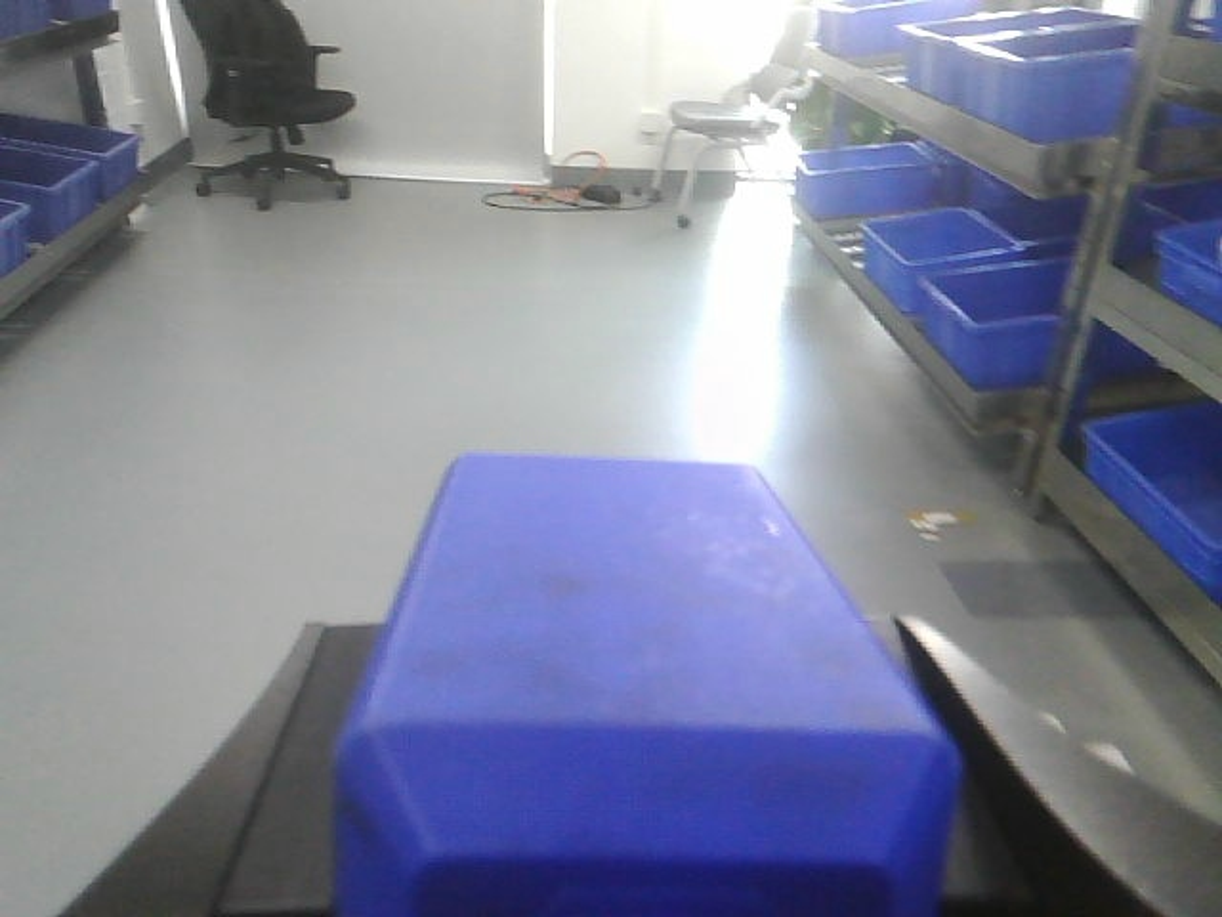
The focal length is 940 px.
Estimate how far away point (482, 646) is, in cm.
7.8
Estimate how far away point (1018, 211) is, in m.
2.685
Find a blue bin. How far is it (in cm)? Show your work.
Location: (957, 237)
Endpoints: (874, 282), (981, 216)
Size in the image = √((981 - 874)² + (282 - 216)²) = 126 px
True size ≈ 35.5 cm
Depth = focal length · true size / size in the image = 940 · 35.5 / 126 = 264.8 cm
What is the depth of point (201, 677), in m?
1.556
